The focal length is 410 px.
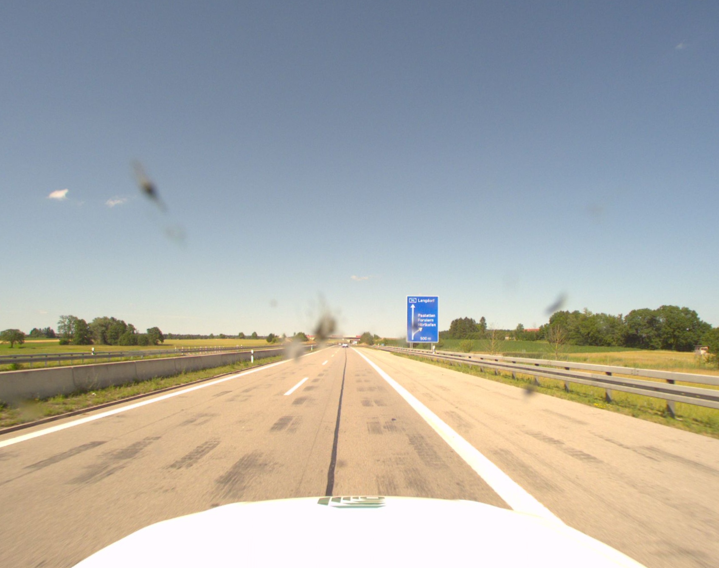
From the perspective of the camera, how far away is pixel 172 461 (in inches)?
202

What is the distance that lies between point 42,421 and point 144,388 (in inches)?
210

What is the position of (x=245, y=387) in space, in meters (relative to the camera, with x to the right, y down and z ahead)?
(-4.10, 3.71, 14.35)

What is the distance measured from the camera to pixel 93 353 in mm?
32931

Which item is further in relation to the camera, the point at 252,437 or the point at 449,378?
the point at 449,378

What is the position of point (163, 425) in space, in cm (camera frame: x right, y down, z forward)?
(-382, 270, 759)

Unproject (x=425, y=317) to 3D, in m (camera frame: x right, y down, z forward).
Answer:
(8.01, 4.08, 50.09)

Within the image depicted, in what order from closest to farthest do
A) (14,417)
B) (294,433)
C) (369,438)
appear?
(369,438) < (294,433) < (14,417)

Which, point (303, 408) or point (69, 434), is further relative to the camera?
point (303, 408)

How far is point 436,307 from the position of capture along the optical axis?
165 feet

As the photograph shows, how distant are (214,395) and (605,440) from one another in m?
10.3

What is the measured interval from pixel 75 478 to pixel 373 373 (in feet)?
54.2

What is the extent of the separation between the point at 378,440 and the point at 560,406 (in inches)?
210

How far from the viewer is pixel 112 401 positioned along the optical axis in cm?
1106

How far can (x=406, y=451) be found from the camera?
5619 millimetres

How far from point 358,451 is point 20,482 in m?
4.11

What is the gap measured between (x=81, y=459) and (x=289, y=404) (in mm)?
5412

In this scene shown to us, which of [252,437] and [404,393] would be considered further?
[404,393]

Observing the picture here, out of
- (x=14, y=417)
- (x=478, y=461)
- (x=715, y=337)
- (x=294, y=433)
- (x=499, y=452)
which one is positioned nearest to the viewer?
(x=478, y=461)

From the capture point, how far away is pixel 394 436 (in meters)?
6.51

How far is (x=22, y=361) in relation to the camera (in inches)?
994

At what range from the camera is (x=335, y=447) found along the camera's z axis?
5.91m

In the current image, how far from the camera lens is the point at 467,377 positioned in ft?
57.4
